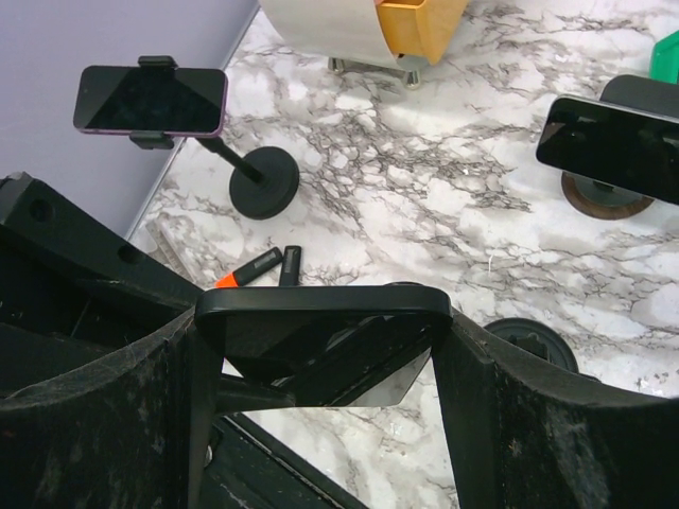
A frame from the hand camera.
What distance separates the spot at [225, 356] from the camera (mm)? Depth: 135 mm.
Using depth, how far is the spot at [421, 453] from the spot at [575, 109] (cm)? I'd say 37.5 cm.
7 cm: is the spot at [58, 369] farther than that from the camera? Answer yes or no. yes
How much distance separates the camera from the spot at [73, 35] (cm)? The camera is 55.8 cm from the spot at [73, 35].
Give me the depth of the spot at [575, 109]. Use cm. Estimated at 37.2 cm.
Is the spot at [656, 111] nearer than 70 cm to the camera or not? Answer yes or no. yes
